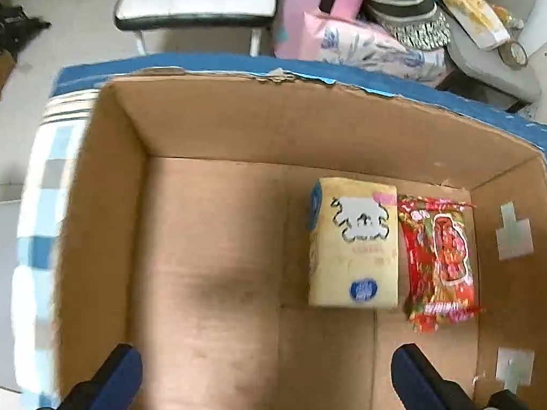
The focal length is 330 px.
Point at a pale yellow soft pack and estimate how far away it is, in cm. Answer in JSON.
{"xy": [353, 243], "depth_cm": 22.5}
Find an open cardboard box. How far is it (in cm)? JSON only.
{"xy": [112, 220], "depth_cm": 20.2}
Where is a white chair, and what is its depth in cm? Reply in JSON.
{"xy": [197, 2], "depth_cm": 65.3}
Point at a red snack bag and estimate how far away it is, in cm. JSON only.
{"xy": [441, 255], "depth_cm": 24.3}
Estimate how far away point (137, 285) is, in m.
0.24
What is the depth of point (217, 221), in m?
0.26
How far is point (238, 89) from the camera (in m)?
0.18
